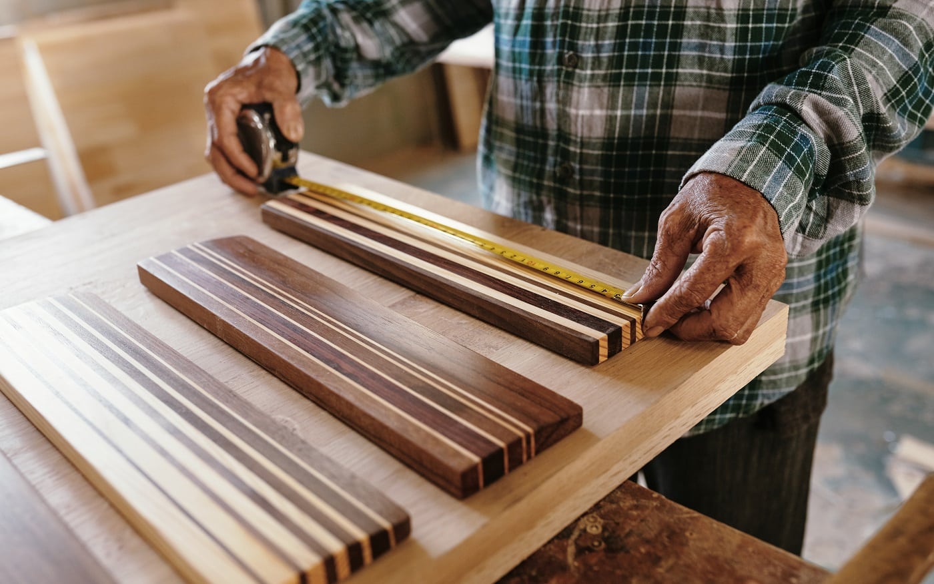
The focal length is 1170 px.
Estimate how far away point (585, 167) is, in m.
1.02
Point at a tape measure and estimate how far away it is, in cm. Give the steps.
Position in the image: (287, 177)
Opposite edges: (240, 137), (641, 311)
Size in the image = sqrt((641 - 240)**2 + (311 - 137)**2) = 437 px
Actual size ~ 40.2 cm
Distance = focal length * actual size / size in the image = 1170 * 40.2 / 437 = 107.6 cm
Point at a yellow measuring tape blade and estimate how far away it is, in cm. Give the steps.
Position in the image: (474, 241)
Opposite edges: (289, 177), (640, 308)
Size in the image = sqrt((640 - 289)**2 + (308 - 177)**2) = 375 px
Actual size ~ 29.3 cm
Distance = focal length * actual size / size in the image = 1170 * 29.3 / 375 = 91.4 cm
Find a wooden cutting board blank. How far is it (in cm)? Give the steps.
Position in the image: (367, 361)
Opposite edges: (147, 259), (539, 450)
Size in the image = sqrt((539 - 147)**2 + (450 - 259)**2) = 436 px
Actual size ~ 29.4 cm
Distance = focal length * actual size / size in the image = 1170 * 29.4 / 436 = 78.9 cm
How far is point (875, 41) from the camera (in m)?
0.87
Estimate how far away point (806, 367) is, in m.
1.01
